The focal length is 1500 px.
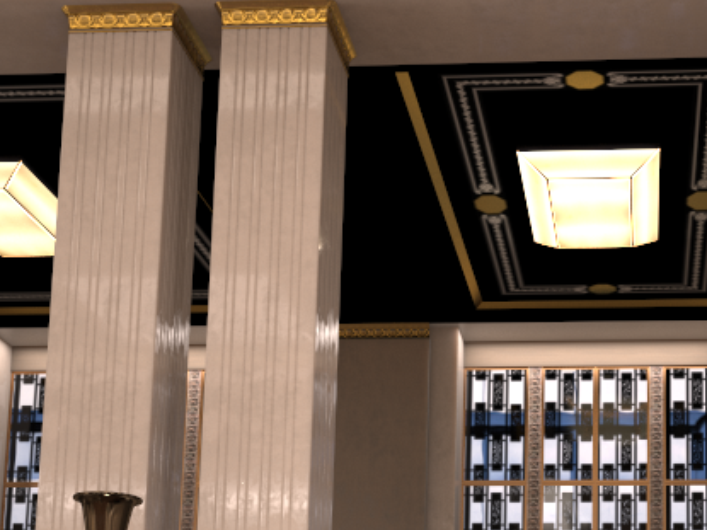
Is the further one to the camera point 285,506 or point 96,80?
point 96,80

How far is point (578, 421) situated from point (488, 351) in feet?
4.29

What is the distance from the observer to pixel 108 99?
10.5 m

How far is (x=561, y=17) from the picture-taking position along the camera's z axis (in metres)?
10.4

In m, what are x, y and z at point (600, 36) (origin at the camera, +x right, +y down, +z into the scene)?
(1.69, -1.54, 10.58)

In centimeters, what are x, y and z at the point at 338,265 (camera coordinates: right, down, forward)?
(-10, 1, 1044)

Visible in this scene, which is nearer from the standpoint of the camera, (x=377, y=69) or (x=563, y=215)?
(x=377, y=69)

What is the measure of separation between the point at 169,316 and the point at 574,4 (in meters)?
3.34

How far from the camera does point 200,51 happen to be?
11094 millimetres

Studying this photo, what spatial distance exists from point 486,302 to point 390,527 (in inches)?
104

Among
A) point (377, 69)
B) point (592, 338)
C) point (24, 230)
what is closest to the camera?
point (377, 69)

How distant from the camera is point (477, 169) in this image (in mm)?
13127

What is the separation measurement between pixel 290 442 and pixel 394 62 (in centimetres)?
309

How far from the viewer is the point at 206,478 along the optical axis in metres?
9.46

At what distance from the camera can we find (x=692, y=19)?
405 inches

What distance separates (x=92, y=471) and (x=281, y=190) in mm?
2164

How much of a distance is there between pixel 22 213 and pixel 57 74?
277 centimetres

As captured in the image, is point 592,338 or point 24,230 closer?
point 24,230

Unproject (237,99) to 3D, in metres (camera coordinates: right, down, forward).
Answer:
(-0.73, -1.04, 10.30)

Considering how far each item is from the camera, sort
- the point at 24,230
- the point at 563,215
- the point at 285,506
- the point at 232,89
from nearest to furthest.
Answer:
the point at 285,506
the point at 232,89
the point at 563,215
the point at 24,230

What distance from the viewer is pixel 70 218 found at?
403 inches

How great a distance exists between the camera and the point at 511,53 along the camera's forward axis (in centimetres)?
1089

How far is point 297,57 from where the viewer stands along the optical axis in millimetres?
10332
